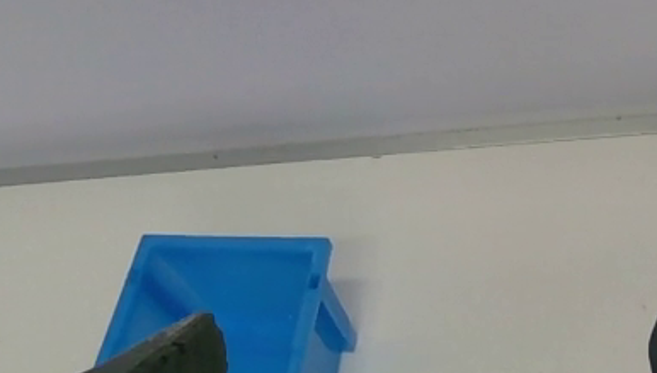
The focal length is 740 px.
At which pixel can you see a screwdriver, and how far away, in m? No screwdriver visible.
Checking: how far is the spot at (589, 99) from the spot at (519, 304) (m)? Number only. 0.207
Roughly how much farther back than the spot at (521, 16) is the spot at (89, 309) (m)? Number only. 0.115
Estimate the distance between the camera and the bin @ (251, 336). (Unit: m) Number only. 0.639
